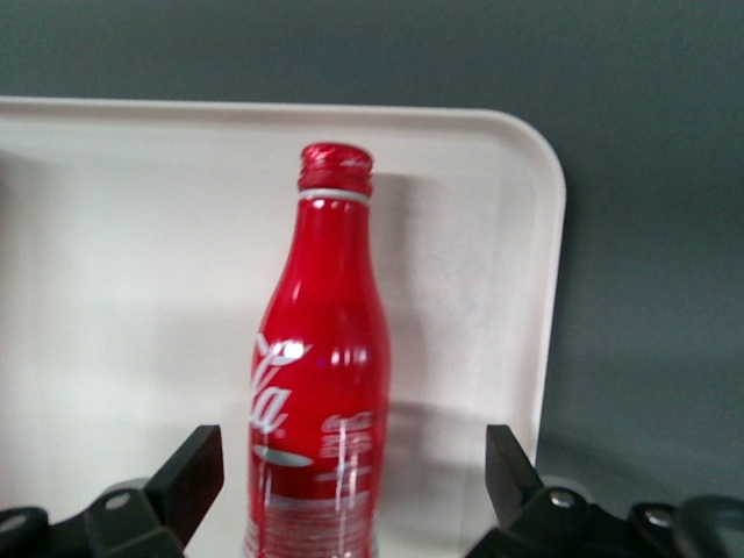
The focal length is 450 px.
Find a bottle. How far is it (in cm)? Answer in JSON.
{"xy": [320, 384], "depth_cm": 14.8}
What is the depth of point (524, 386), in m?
0.185
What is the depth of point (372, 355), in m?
0.160
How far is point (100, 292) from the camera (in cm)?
22.6
